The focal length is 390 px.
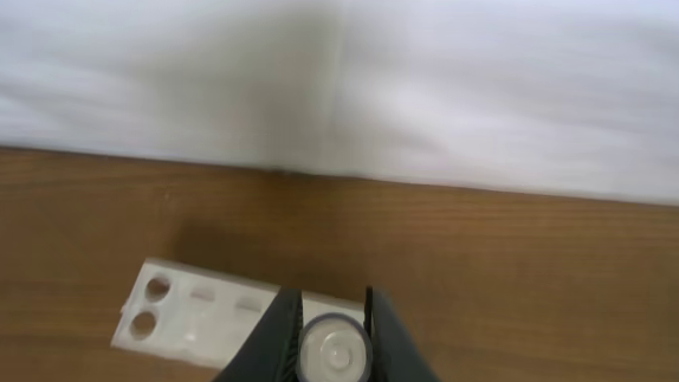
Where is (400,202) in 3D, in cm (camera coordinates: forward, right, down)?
(40.3, 6.3, 1.2)

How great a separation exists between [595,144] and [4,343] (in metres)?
0.517

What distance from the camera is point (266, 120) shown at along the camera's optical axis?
1.057ft

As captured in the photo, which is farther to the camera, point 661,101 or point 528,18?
point 661,101

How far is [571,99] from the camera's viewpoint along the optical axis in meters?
0.288

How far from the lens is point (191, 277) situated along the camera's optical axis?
25.4cm

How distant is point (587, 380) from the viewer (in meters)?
0.347

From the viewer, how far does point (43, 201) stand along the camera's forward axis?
13.93 inches

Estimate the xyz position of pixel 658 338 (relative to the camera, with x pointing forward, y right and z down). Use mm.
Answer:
(373, 308, 143)

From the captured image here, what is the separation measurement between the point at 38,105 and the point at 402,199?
33.7cm

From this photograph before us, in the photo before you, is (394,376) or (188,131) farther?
(188,131)

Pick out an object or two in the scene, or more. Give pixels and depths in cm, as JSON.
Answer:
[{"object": "brown wooden table", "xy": [548, 296], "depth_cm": 37.8}, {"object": "white test tube rack", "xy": [188, 317], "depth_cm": 24.5}]

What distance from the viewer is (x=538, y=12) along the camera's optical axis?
0.225 meters

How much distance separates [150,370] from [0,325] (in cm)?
12.7

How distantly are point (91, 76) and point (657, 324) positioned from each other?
0.549 meters

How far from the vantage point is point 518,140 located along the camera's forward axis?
1.101ft

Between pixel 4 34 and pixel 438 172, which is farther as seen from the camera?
pixel 438 172

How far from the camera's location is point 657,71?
0.259m
